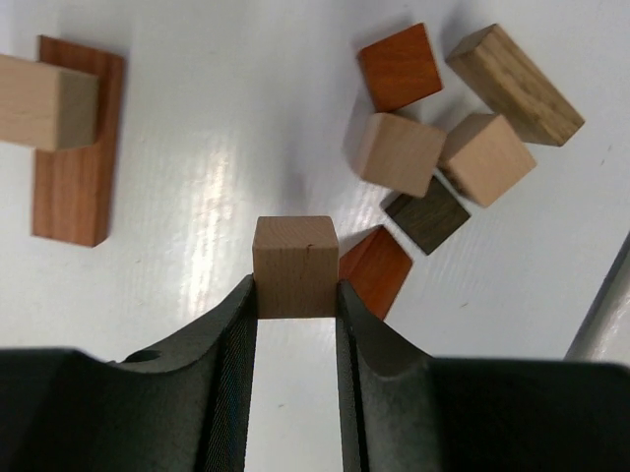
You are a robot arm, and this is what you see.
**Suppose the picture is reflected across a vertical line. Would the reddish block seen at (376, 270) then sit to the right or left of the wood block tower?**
Left

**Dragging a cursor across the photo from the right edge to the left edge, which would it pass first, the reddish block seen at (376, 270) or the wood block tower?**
The reddish block

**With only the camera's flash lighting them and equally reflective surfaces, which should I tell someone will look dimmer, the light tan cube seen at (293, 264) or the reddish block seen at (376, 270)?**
The reddish block

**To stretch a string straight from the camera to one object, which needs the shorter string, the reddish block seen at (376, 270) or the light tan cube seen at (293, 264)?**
The light tan cube

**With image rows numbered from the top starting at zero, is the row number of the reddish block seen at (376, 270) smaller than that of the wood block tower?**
No

